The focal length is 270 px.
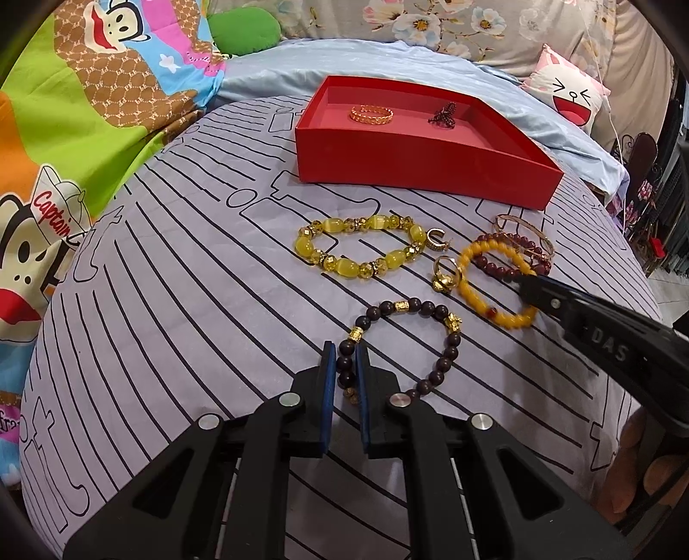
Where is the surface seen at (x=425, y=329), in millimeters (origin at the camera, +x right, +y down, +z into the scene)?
(44, 27, 139)

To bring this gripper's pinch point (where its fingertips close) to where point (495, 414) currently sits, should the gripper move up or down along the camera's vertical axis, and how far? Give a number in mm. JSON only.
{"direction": "down", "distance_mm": 35}

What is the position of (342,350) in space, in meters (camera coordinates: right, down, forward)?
(-0.001, 0.035, 0.128)

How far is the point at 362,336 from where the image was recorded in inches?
5.32

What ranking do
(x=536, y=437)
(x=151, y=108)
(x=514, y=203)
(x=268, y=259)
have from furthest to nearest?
(x=151, y=108) > (x=514, y=203) > (x=268, y=259) > (x=536, y=437)

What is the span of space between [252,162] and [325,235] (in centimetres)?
12.9

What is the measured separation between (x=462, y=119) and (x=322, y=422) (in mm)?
454

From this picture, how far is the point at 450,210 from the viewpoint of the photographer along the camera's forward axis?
19.6 centimetres

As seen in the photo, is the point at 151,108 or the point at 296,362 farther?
the point at 151,108

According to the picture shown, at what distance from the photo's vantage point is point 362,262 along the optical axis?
16.4 cm

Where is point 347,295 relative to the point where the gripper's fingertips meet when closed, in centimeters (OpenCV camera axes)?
(0.2, -2.6, 1.9)

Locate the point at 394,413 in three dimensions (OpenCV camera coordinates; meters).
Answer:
(0.015, 0.039, 0.070)

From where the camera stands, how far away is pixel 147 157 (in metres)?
0.275

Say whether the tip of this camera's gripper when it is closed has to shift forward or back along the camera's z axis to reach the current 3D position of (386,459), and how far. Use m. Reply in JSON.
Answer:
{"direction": "back", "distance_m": 0.032}

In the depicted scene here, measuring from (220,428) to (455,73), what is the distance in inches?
36.02

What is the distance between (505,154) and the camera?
0.546ft

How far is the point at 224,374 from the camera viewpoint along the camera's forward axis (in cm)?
11.8

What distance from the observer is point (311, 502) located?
85 millimetres

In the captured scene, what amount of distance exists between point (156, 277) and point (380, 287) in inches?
5.89

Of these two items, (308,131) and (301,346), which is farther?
(308,131)

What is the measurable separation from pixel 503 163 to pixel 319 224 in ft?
0.517

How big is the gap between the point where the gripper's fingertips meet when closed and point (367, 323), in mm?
18

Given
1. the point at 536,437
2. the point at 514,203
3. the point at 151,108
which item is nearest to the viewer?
the point at 536,437

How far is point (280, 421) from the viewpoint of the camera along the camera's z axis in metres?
0.065

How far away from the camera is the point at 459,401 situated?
0.376ft

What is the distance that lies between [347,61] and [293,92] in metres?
0.203

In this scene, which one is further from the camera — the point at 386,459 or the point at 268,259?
the point at 268,259
